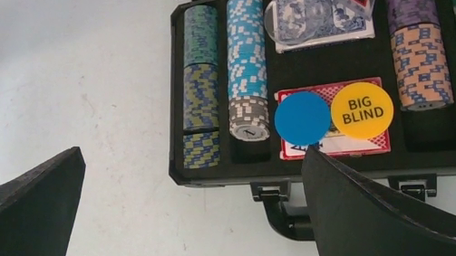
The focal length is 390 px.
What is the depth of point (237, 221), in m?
0.425
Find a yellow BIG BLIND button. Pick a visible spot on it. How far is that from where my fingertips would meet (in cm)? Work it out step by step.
Where the fingertips would meet: at (191, 157), depth ≈ 14.9 cm
Yellow BIG BLIND button: at (361, 104), depth ≈ 33.4 cm
Forward = object depth - fingertip depth = 33.4 - 14.9 = 18.5 cm
Right of the fingertips ≈ 14.4 cm
Down from the fingertips ≈ -2.4 cm
Straight-line distance = sqrt(forward^2 + right^2 + down^2) = sqrt(18.5^2 + 14.4^2 + (-2.4)^2) = 23.6 cm
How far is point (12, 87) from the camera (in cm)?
62.1
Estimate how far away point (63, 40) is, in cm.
59.7
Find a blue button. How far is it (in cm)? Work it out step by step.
Pixel: (303, 113)
Opposite edges: (275, 118), (330, 118)
Span in pixels = 330 - 275 = 55 px
Real span ≈ 4.9 cm
Distance from the camera = focal length * real span / span in pixels = 390 * 4.9 / 55 = 34.7 cm
